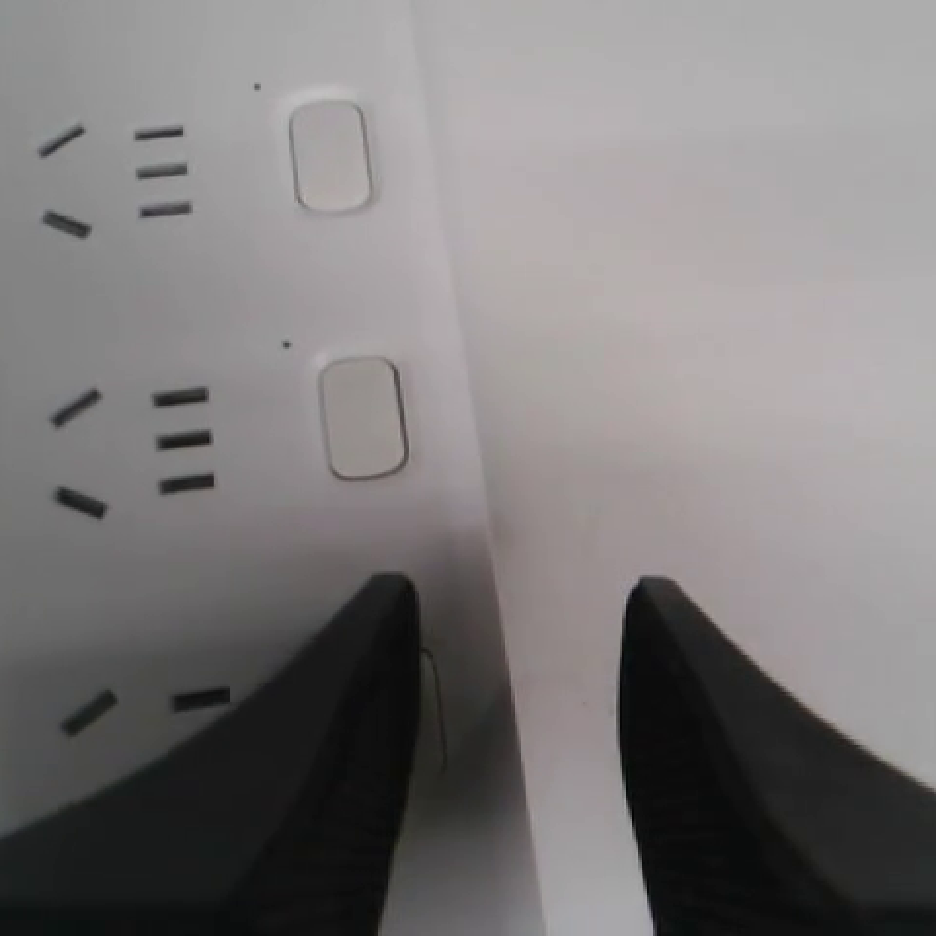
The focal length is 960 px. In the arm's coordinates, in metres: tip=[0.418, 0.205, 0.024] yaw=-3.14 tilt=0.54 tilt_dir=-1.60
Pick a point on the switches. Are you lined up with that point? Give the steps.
Switches: at (433, 706)
Where the gripper would land: (515, 687)
Error right in the picture ≈ -0.012 m
Error up in the picture ≈ -0.002 m
Picture right, in the arm's axes = (cos(yaw), sin(yaw)) = (cos(-3.14), sin(-3.14)) = (-1.000, -0.002)
Picture up, in the arm's axes = (-sin(yaw), cos(yaw)) = (0.002, -1.000)
Move = error right × picture right + error up × picture up = -0.012 × (-1.000, -0.002) + (-0.002) × (0.002, -1.000) = (0.012, 0.002) m
Target = tip + move = (0.418, 0.205) + (0.012, 0.002) = (0.430, 0.207) m
Length of the move = √(0.012² + 0.002²) = 0.012 m
Lined up (within 0.02 m)? 0.012 < 0.02, so yes
